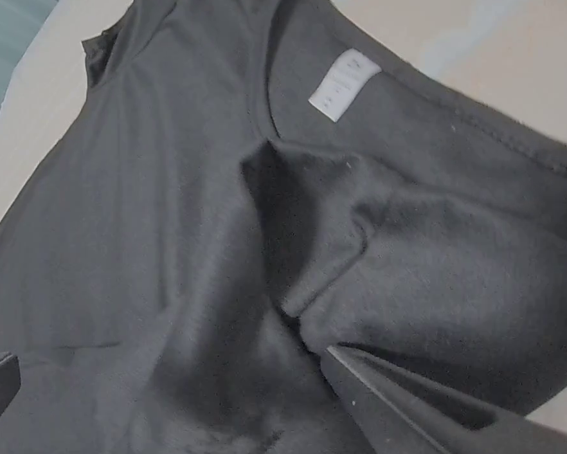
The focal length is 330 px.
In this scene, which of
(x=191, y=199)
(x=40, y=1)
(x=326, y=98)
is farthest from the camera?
(x=40, y=1)

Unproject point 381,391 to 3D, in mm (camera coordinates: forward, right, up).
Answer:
(77, 24, -38)

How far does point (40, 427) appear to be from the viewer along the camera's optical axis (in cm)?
18.0

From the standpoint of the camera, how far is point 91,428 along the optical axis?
0.16 meters

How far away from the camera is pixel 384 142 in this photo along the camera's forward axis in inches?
5.08

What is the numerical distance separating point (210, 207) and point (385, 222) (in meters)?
0.09

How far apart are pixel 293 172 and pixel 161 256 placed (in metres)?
0.09

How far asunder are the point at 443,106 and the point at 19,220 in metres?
0.44

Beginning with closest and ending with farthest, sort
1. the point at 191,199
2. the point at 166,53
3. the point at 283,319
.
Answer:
the point at 283,319, the point at 191,199, the point at 166,53

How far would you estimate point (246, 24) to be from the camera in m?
0.18

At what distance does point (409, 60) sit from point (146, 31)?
0.24 metres

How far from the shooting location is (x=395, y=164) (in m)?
0.12

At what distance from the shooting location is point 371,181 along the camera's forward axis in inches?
4.69

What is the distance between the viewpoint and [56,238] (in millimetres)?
251

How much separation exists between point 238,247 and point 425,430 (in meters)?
0.08

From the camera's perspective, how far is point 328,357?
0.10m

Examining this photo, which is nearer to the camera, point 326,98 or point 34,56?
point 326,98

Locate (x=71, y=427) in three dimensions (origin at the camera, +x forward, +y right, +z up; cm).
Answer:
(16.4, -12.0, -13.2)

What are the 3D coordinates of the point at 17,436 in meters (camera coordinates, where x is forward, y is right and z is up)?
(0.193, -0.201, -0.187)

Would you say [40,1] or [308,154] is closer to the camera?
[308,154]

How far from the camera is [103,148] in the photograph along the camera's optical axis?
0.811ft

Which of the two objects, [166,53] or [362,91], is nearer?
[362,91]

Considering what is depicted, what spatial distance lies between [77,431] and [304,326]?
162 millimetres
